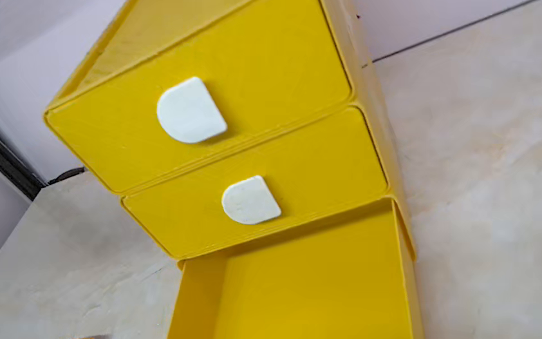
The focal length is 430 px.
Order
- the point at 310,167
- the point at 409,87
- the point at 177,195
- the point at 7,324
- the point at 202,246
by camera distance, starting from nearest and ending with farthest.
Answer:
the point at 310,167 < the point at 177,195 < the point at 202,246 < the point at 409,87 < the point at 7,324

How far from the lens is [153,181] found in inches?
12.17

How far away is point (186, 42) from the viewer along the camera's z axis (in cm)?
25.1

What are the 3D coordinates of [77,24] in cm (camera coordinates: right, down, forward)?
(-30.0, -20.5, 70.2)

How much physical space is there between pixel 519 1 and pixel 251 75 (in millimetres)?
466

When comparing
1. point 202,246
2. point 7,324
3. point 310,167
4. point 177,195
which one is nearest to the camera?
point 310,167

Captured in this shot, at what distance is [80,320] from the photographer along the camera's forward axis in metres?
0.513

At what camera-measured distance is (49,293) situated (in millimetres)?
592

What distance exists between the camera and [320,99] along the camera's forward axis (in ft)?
0.860

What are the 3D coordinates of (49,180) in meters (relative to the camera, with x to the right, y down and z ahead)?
(-0.464, 0.026, 0.910)

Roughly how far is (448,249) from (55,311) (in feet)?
1.605

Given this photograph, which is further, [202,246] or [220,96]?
[202,246]

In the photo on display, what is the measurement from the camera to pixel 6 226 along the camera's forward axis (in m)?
0.847

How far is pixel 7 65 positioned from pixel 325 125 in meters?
0.710

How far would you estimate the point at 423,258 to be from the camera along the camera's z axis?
0.343m

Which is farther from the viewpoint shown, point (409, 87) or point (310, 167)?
point (409, 87)

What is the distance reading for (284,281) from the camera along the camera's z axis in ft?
1.288

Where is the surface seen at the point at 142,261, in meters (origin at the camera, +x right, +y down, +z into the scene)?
(-0.162, 0.110, 0.536)

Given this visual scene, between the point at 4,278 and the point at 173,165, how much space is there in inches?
22.27

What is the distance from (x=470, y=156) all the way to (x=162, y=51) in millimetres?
287

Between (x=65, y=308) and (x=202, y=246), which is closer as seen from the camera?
(x=202, y=246)

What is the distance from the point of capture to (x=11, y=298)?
63.5cm
